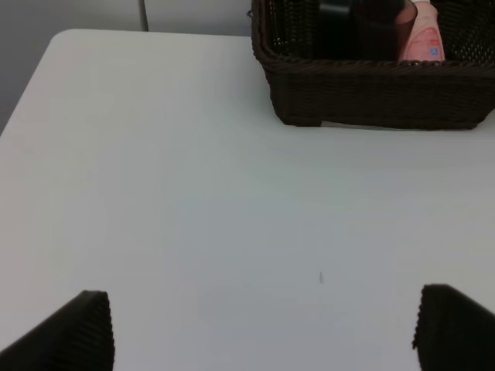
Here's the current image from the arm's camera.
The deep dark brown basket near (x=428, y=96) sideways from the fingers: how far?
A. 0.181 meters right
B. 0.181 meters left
A. 0.181 meters right
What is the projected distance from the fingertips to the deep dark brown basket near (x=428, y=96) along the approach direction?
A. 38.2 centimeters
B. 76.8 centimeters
A. 38.2 centimeters
